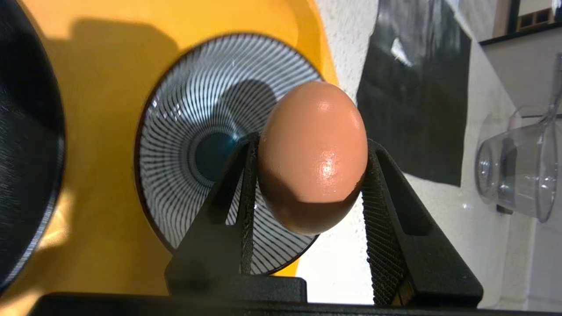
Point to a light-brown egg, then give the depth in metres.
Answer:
(312, 158), 0.099 metres

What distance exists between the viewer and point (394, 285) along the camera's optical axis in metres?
0.077

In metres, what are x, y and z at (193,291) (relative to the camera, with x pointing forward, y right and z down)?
(0.067, -0.021, 0.032)

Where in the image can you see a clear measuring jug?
(513, 171)

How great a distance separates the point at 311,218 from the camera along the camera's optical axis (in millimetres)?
105

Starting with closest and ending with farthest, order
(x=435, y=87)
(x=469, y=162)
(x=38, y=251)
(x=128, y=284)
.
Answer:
(x=38, y=251), (x=128, y=284), (x=435, y=87), (x=469, y=162)

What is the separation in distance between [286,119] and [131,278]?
0.394 feet

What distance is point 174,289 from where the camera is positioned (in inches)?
2.65

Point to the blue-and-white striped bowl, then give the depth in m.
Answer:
(193, 145), 0.161 m

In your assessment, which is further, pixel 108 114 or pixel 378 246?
pixel 108 114

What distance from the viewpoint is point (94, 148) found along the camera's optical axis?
0.447ft

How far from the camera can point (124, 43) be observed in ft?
0.471

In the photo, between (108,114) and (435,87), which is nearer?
(108,114)

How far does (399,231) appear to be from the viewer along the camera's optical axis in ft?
0.262

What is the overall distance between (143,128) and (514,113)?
83.7 centimetres

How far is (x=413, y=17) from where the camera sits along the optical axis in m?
0.355

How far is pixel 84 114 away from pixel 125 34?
46mm

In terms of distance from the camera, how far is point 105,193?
14.0cm

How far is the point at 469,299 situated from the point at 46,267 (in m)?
0.162

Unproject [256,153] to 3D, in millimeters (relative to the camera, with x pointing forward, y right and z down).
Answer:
(114, -11, -2)
